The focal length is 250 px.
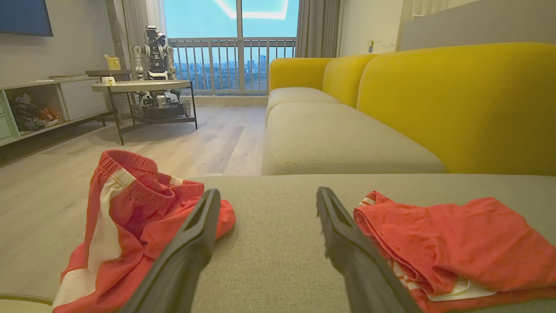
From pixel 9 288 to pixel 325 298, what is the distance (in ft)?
3.216

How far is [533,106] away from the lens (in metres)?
0.652

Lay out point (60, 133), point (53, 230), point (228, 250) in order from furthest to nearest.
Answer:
1. point (60, 133)
2. point (53, 230)
3. point (228, 250)

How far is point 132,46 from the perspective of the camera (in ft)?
11.070

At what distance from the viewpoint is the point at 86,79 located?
2245mm

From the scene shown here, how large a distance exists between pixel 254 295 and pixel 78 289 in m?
0.197

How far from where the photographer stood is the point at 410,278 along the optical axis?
0.254 meters

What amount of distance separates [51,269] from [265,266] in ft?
2.887

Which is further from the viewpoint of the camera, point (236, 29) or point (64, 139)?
point (236, 29)

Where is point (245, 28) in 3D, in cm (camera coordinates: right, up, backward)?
(-50.5, 198.9, -391.1)

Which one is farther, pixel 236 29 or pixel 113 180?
pixel 236 29

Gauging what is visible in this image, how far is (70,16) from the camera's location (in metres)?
2.500

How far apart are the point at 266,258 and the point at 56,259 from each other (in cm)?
91.5

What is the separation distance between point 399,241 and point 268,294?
16.8 cm

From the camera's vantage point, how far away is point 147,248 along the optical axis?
270mm

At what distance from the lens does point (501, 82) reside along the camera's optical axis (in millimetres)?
667

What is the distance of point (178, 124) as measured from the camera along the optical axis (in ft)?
8.699

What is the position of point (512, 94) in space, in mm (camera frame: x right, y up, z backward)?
(615, 164, -653)

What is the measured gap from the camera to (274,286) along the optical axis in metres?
0.265

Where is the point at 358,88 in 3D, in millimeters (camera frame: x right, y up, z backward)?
(584, 494, -1837)

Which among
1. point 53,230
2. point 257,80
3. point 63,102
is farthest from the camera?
point 257,80

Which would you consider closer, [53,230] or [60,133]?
[53,230]

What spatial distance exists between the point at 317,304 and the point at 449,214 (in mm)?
222
